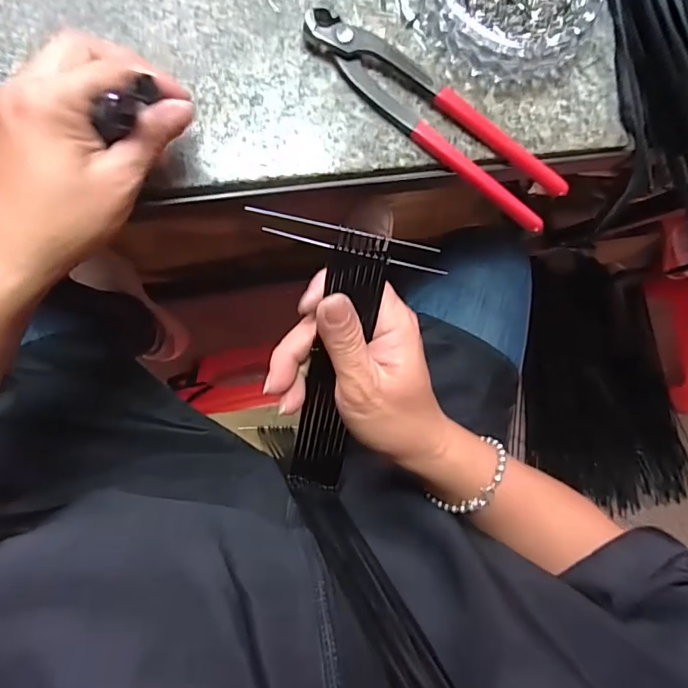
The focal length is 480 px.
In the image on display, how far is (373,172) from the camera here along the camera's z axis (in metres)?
0.312

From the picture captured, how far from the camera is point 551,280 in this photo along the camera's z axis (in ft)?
3.785

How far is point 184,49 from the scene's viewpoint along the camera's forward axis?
0.951 ft

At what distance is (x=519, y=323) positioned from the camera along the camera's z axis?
1.595ft

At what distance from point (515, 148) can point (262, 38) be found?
0.588 feet

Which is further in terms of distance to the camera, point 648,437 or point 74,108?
point 648,437

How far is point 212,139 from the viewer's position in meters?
0.293

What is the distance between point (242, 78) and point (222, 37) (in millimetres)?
28

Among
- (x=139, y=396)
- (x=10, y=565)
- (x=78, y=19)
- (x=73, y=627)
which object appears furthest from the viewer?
(x=139, y=396)

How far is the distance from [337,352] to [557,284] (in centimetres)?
106.2

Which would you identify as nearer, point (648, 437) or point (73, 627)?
point (73, 627)

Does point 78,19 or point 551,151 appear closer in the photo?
point 78,19

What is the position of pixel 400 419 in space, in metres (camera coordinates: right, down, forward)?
(0.030, 0.040, 0.260)

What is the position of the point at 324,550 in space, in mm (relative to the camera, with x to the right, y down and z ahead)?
(-11, 116, 279)

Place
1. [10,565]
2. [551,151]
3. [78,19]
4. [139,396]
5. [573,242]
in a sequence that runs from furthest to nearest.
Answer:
[573,242], [139,396], [551,151], [78,19], [10,565]

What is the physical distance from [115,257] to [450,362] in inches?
25.45

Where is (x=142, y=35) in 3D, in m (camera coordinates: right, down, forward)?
(-0.123, -0.189, 0.285)

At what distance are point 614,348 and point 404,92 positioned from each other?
1.128 meters

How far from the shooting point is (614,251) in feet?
3.913

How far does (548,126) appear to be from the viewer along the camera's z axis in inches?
12.85

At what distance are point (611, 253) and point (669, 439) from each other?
1.611 feet

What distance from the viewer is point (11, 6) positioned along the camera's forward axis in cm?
27.5

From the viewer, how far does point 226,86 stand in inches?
11.56
